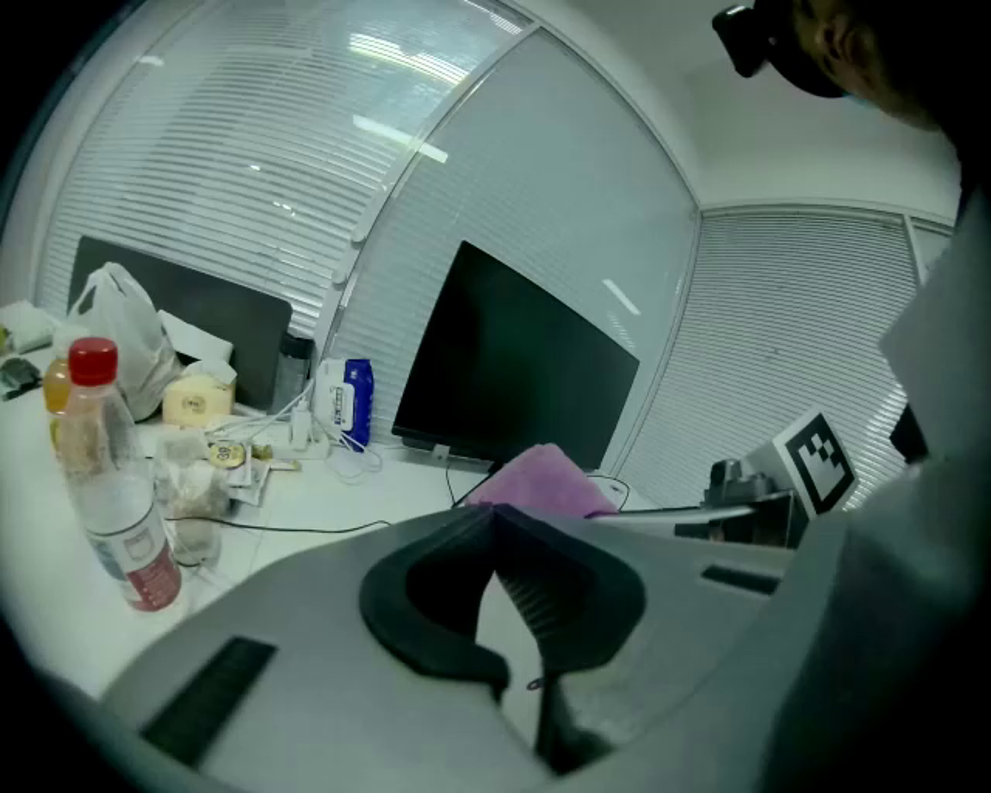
Query: Need to know the nearer one: the cloth @ 542,477 or the dark screen @ 519,364.
Result: the cloth
Query: Is the dark screen @ 519,364 small enough across to fit a 80 cm opening? (Y/N)
Result: Y
Query: Please compute the straight-line distance between the cloth @ 542,477 and the dark screen @ 519,364.
Result: 33.7 cm
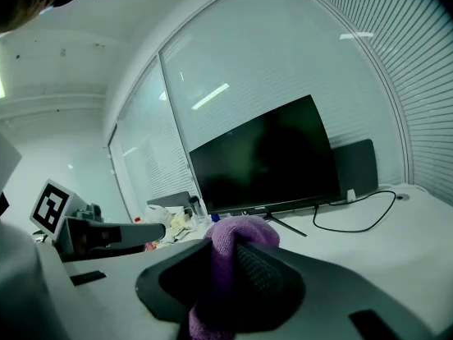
Query: Need to know the nearer one: the cloth @ 226,273 or the monitor @ 263,160.
Result: the cloth
Query: Is the monitor @ 263,160 small enough across to fit a 70 cm opening? (Y/N)
Result: Y
Query: Please compute the straight-line distance between the monitor @ 263,160 and the cloth @ 226,273.
Result: 42.9 cm
